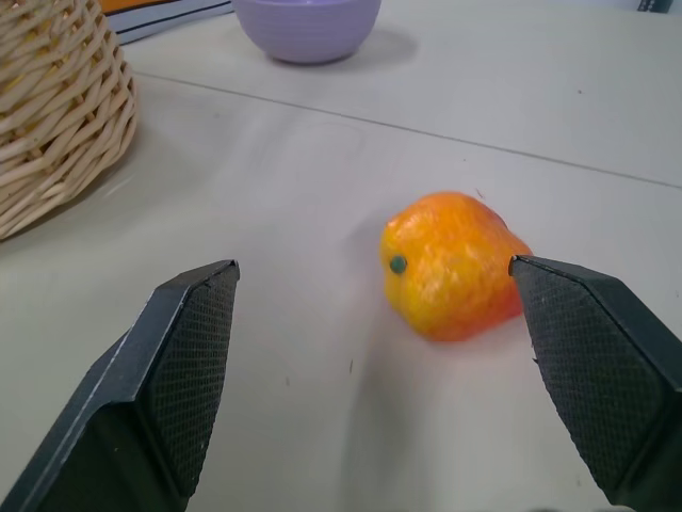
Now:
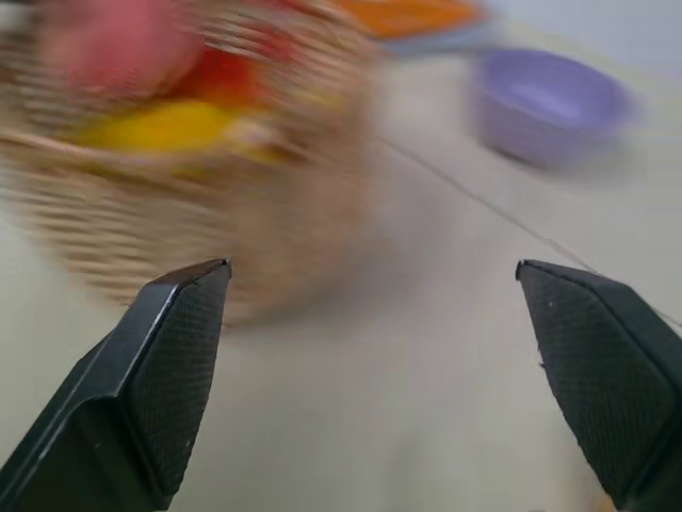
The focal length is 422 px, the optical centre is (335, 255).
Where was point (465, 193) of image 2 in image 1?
[251, 103]
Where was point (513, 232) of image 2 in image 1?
[298, 118]
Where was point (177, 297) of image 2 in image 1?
on the gripper
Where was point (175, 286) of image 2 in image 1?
on the gripper
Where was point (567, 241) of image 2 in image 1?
[351, 113]
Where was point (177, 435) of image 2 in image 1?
on the gripper
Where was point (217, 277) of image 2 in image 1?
on the gripper
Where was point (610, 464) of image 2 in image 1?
on the gripper
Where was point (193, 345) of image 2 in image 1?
on the gripper
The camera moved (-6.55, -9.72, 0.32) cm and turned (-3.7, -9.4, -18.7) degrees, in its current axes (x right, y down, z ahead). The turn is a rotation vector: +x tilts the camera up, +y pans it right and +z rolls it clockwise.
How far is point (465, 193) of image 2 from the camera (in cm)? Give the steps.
In image 1: (251, 103)
Lens distortion: small
Corrected for the turn = (251, 103) rotated by (3.7, 9.4, 18.7) degrees = (377, 65)
Parallax in y = 65 - 193 = -128 px
Pixels from centre = 65 - 255 = -190 px
Depth = (focal length * move down - pixels from centre * move ahead) / parallax = (422 * (-9.72) - (-190) * 0.32) / (-128) = (-4101.84 - (-60.8)) / (-128) = -4041.04 / (-128) = 31.6 cm
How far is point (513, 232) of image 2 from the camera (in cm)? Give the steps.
In image 1: (298, 118)
Lens distortion: small
Corrected for the turn = (298, 118) rotated by (3.7, 9.4, 18.7) degrees = (418, 93)
Parallax in y = 93 - 232 = -139 px
Pixels from centre = 93 - 255 = -162 px
Depth = (focal length * move down - pixels from centre * move ahead) / parallax = (422 * (-9.72) - (-162) * 0.32) / (-139) = (-4101.84 - (-51.84)) / (-139) = -4050 / (-139) = 29.1 cm
